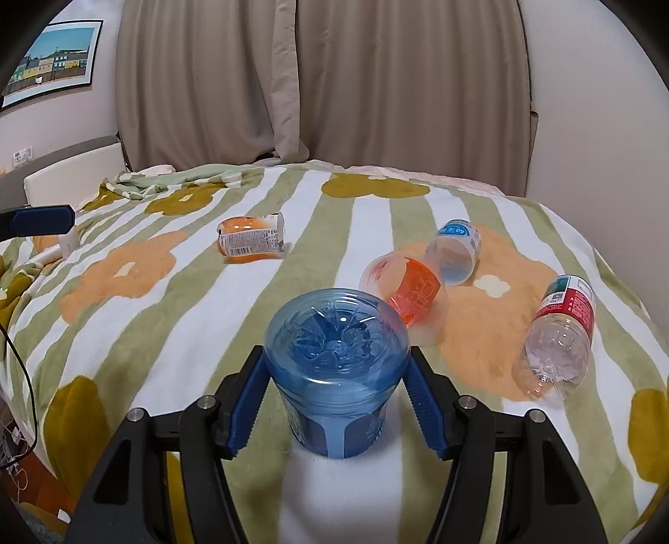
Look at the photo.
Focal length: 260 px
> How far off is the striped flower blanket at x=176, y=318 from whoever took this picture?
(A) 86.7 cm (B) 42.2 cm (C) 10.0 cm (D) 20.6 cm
(D) 20.6 cm
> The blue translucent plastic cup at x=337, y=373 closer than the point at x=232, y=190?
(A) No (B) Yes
(B) Yes
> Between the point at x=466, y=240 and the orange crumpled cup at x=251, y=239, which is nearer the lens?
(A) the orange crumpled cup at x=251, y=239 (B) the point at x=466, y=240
(B) the point at x=466, y=240
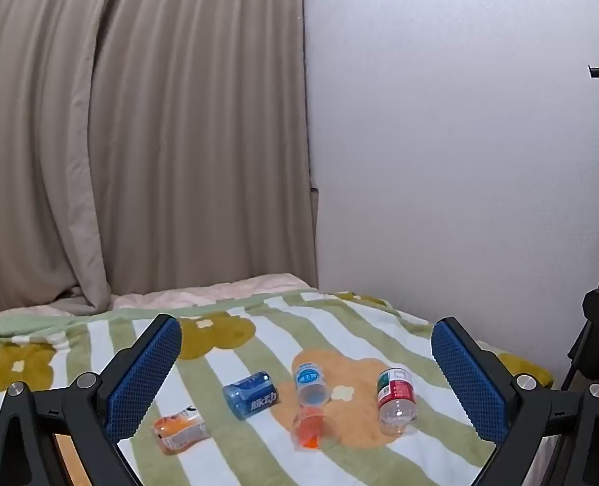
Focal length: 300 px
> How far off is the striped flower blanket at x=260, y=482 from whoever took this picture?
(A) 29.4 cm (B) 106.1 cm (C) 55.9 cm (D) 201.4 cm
(A) 29.4 cm
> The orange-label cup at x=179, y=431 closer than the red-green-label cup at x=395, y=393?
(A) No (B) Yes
(B) Yes
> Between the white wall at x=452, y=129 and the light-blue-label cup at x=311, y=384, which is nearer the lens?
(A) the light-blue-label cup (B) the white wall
(A) the light-blue-label cup
